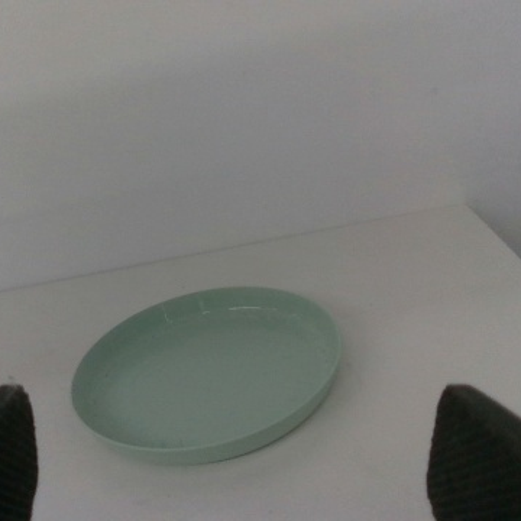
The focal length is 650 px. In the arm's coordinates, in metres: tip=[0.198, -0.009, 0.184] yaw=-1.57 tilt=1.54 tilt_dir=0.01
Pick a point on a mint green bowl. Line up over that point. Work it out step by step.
Mint green bowl: pixel (206, 375)
Going straight down, the gripper lands: below the picture
Offset right in the picture ≈ -0.037 m
Offset up in the picture ≈ 0.290 m
Picture right, in the arm's axes = (cos(yaw), sin(yaw)) = (cos(-1.57), sin(-1.57)) = (0.001, -1.000)
Picture up, in the arm's axes = (-sin(yaw), cos(yaw)) = (1.000, 0.001)
Move = offset right * picture right + offset up * picture up = -0.037 * (0.001, -1.000) + 0.290 * (1.000, 0.001) = (0.290, 0.037) m
New position = tip + move = (0.198, -0.009) + (0.290, 0.037) = (0.488, 0.028) m
Distance to move = sqrt(0.290^2 + 0.037^2) = 0.292 m
Already lined up (within 0.02 m)? 0.292 >= 0.02, so no
